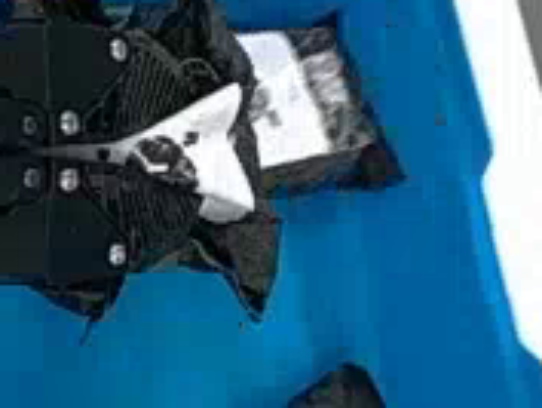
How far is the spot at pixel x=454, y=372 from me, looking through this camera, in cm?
27.3 cm.
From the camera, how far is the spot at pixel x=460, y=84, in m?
0.276 m.
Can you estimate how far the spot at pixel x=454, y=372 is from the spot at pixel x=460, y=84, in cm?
12.2 cm.
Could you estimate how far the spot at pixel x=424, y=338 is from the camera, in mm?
284 mm.
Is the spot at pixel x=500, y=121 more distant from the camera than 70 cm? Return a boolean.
False
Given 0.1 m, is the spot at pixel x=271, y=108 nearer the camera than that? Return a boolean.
False
